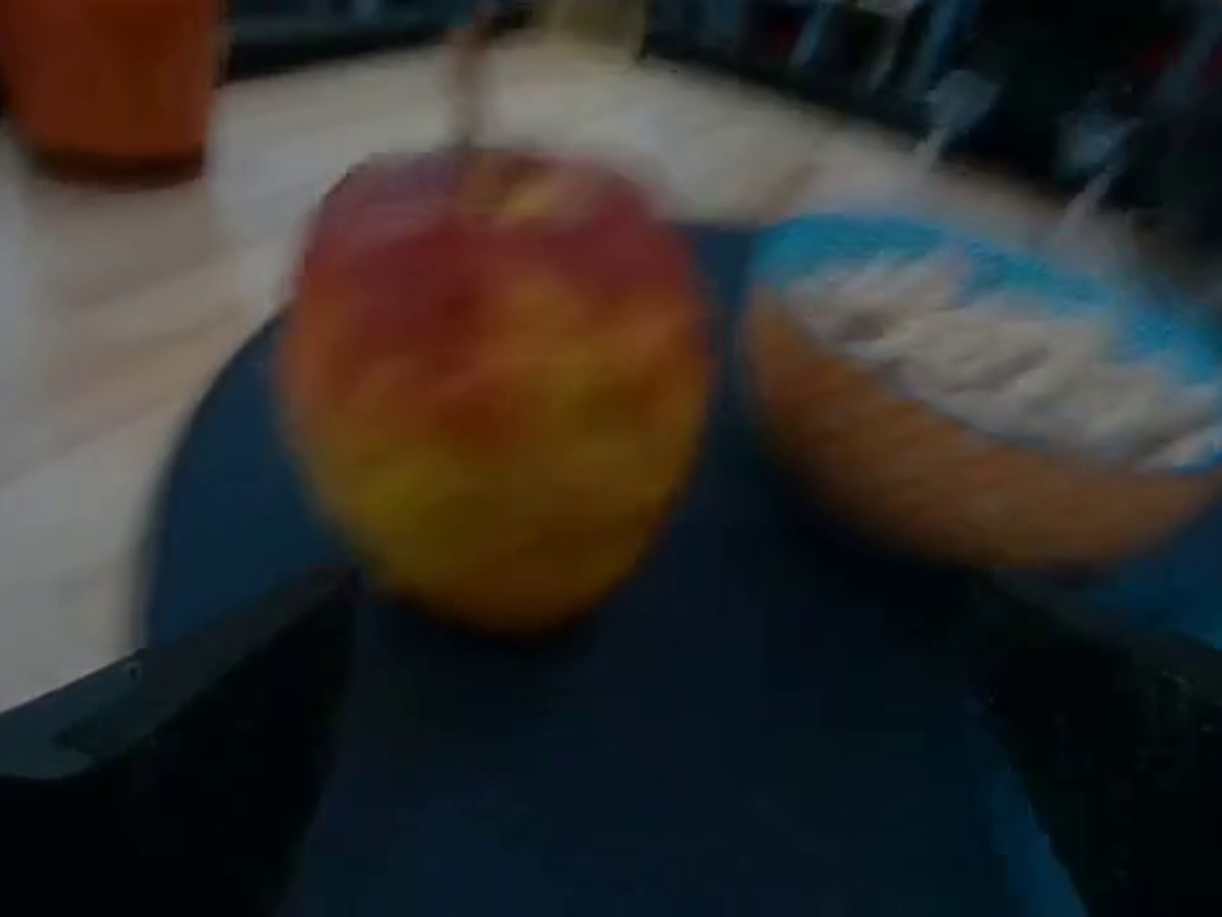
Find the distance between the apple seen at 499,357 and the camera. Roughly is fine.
12 cm
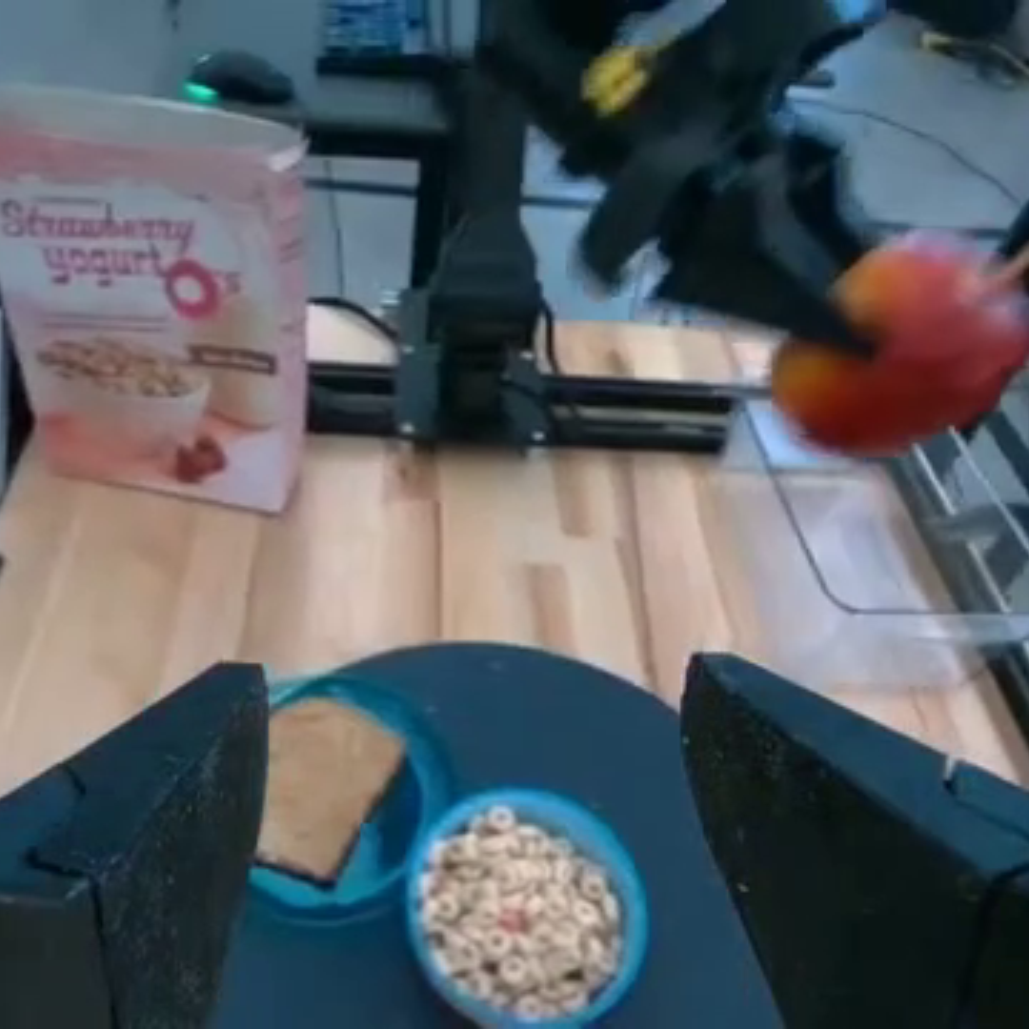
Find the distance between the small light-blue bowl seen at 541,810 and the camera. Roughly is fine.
50 cm
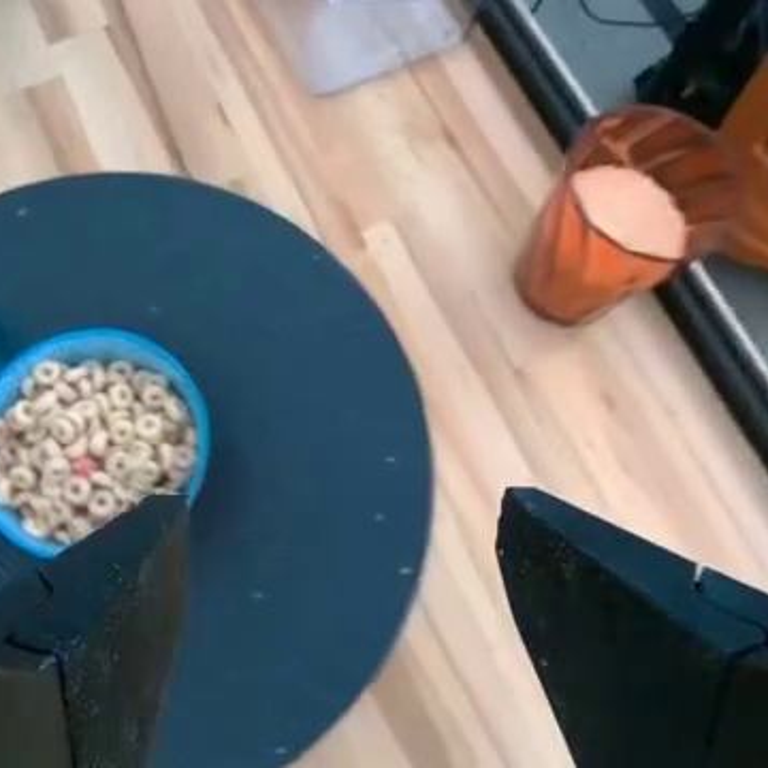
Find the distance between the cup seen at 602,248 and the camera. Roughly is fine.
34 cm
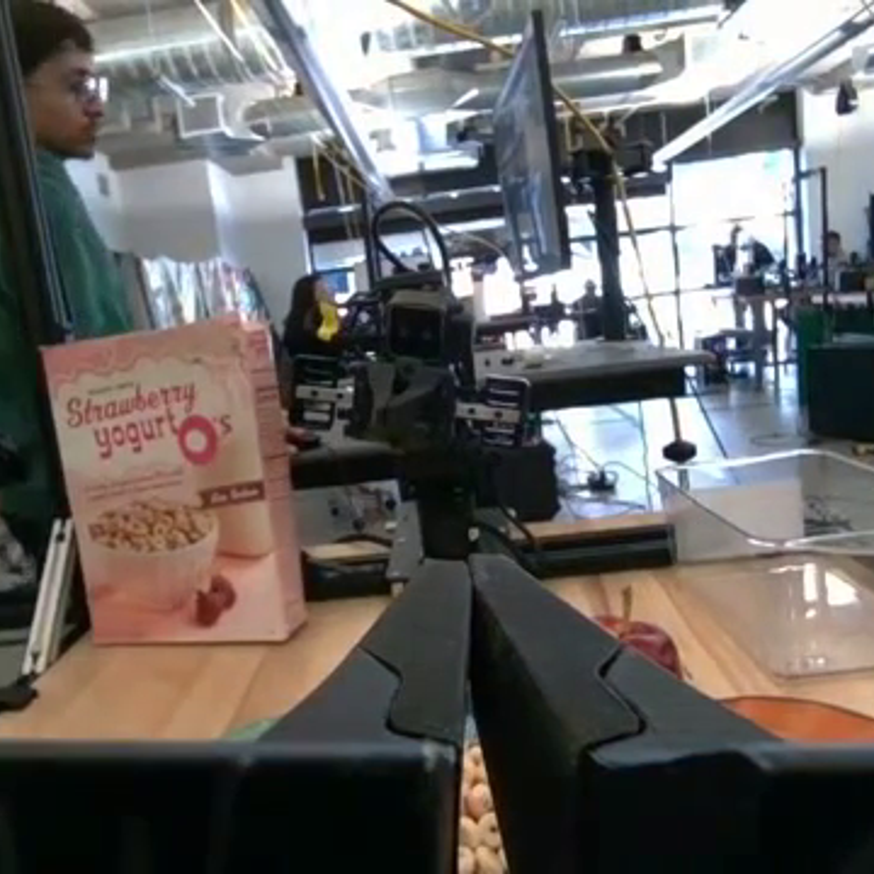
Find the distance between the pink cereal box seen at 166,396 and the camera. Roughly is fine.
67 cm
